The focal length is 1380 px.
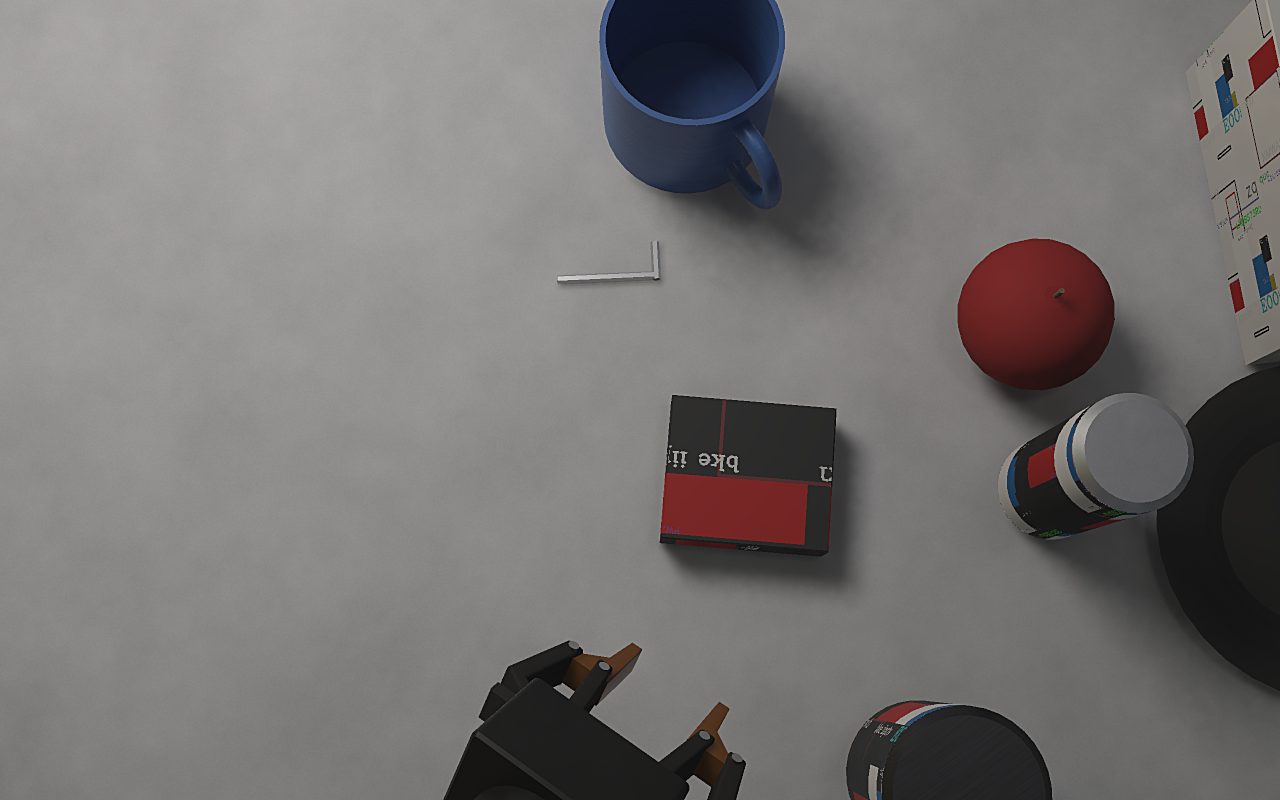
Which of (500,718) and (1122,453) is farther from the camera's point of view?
(1122,453)

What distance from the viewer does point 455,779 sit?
47.7 centimetres

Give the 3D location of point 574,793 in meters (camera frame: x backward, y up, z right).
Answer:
(-0.460, -0.131, -0.022)

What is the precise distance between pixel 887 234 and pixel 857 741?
0.271 metres

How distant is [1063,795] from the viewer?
69.9 centimetres

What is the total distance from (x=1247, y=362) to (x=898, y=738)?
0.304m

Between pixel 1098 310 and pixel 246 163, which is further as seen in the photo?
pixel 246 163

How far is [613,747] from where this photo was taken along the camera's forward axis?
1.593ft

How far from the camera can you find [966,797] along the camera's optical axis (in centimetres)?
59.2

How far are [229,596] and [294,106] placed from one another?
0.271 meters

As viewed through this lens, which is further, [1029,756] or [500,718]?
[1029,756]

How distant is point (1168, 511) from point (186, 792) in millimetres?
522

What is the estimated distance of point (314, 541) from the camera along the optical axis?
2.369 ft

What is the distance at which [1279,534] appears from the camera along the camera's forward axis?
0.721 m

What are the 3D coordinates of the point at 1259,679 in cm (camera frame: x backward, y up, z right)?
(-69.6, -14.1, 31.3)

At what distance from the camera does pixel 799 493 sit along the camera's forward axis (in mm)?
699

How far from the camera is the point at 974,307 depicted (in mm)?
694
